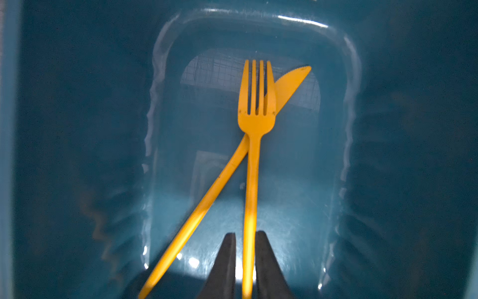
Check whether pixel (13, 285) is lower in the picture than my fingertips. Yes.
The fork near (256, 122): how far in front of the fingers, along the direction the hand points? About 0.04m.
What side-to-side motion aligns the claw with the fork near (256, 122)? Right by 0.01m.
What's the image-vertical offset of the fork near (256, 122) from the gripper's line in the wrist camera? Up by 0.05m.
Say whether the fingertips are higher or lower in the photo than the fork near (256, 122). Lower.
